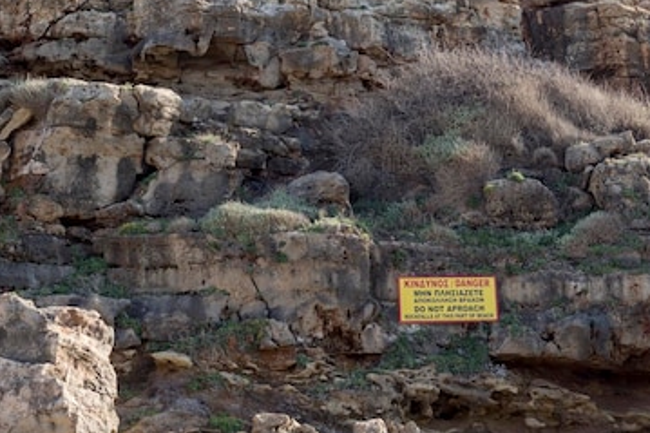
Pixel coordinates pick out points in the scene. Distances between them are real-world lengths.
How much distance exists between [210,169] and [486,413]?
16.8 ft

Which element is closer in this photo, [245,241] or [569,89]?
[245,241]

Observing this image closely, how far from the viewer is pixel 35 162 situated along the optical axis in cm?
1575

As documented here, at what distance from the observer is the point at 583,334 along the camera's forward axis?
554 inches

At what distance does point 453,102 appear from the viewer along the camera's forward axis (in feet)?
61.5

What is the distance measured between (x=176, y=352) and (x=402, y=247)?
3170 millimetres

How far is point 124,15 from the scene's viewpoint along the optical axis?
67.9 feet

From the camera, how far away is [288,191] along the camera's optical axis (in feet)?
53.1

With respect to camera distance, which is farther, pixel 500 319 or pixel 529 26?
pixel 529 26

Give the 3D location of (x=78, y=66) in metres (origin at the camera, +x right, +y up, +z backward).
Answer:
(-4.13, 2.53, -20.41)

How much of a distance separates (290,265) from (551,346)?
3310 millimetres

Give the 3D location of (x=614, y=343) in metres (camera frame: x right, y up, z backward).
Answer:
(3.52, -1.54, -14.17)

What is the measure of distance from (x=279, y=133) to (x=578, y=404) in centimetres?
637

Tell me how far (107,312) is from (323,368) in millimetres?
2608

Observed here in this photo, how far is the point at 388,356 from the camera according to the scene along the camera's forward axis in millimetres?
14228

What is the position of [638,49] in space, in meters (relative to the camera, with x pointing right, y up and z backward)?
(5.66, 3.02, -21.12)

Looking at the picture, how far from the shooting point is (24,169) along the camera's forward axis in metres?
15.8

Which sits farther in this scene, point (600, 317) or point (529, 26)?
point (529, 26)

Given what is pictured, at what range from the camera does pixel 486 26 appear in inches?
842

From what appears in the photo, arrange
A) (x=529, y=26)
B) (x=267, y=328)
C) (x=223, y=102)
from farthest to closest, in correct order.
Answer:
(x=529, y=26) > (x=223, y=102) > (x=267, y=328)

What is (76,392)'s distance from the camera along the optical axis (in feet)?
35.7

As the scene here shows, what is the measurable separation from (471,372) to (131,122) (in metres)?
5.73

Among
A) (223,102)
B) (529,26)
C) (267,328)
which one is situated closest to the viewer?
(267,328)
